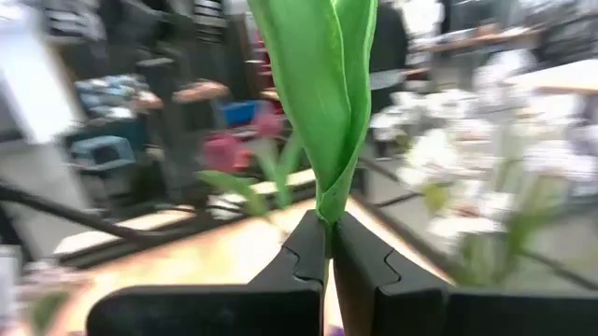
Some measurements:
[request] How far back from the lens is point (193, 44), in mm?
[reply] 341 millimeters.
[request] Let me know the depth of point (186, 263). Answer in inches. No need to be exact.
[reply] 25 inches.
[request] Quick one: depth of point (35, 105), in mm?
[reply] 3994 millimeters.
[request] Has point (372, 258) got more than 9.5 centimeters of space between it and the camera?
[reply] No.
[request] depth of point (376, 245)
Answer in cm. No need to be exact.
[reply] 8 centimeters.
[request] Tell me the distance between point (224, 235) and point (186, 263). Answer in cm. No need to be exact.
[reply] 11 centimeters.
